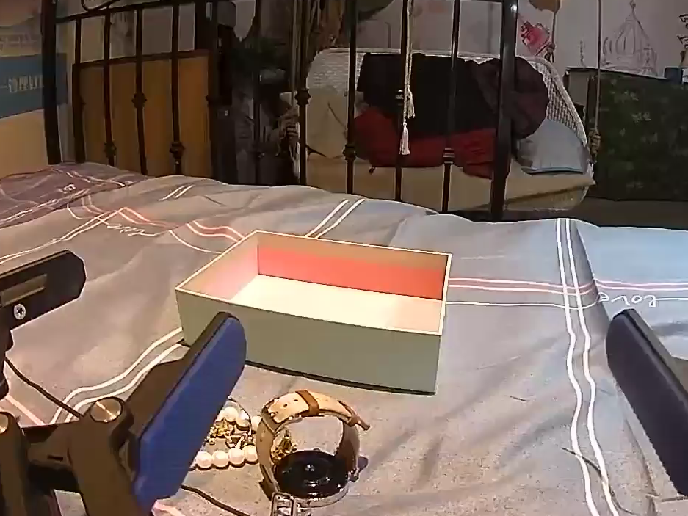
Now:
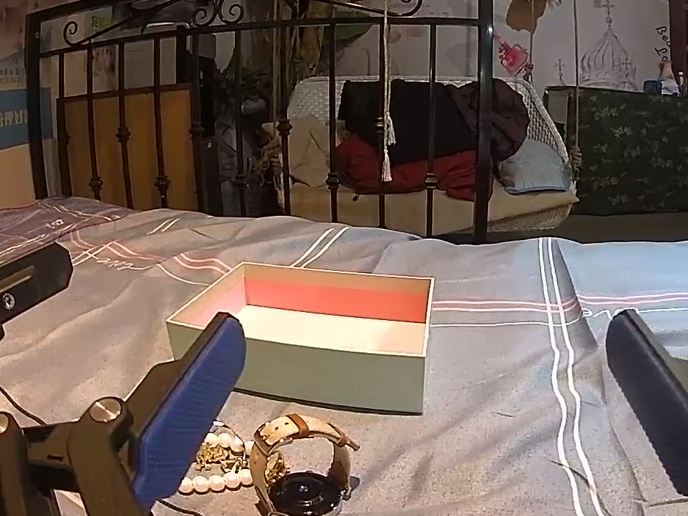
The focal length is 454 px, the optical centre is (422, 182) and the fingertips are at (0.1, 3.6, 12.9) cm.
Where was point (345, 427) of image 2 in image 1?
[356, 405]
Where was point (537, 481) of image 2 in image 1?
[548, 470]
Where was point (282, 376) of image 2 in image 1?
[293, 349]
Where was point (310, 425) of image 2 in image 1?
[321, 403]
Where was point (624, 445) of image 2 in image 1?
[637, 436]
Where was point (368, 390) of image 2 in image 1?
[381, 367]
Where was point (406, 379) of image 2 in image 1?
[419, 357]
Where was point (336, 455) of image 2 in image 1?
[345, 434]
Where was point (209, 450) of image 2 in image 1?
[214, 424]
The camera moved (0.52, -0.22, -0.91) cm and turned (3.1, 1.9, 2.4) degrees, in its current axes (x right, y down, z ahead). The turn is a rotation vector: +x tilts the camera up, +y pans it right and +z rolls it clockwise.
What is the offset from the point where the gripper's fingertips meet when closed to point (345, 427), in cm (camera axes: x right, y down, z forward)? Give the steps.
Same point in image 1: (356, 405)
Lens distortion: too large to triangulate
Estimated depth ≈ 26.6 cm
Right of the camera ≈ -5.1 cm
Down from the camera ≈ 16.2 cm
Offset = (right, down, depth) - fingertips = (-5.1, 16.2, 26.6) - (0.1, 3.6, 12.9) = (-5.2, 12.6, 13.7) cm
Between the fingers? no
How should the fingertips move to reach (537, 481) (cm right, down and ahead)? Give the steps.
Same point in image 1: (548, 470)
Lens distortion: too large to triangulate
Estimated depth ≈ 20.8 cm
Right of the camera ≈ 6.4 cm
Down from the camera ≈ 16.8 cm
Offset = (right, down, depth) - fingertips = (6.4, 16.8, 20.8) - (0.1, 3.6, 12.9) = (6.3, 13.2, 7.9) cm
Between the fingers? no
